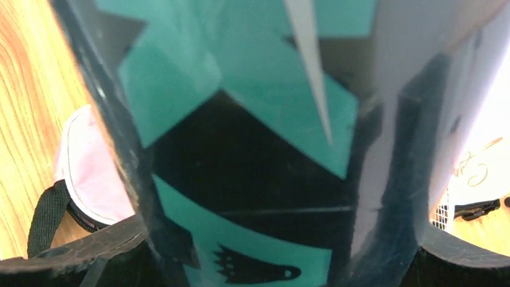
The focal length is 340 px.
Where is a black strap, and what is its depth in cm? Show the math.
Position in the image: (55, 198)
Opposite edges: (34, 213), (60, 224)
Size in pixels = sqrt((60 - 34)**2 + (224 - 213)**2) = 28 px
Physical size ~ 1.9 cm
Depth = focal length * physical size / size in pixels = 340 * 1.9 / 28 = 23.1 cm
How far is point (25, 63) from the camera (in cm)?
25.2
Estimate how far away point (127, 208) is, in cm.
24.5
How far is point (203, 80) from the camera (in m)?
0.04
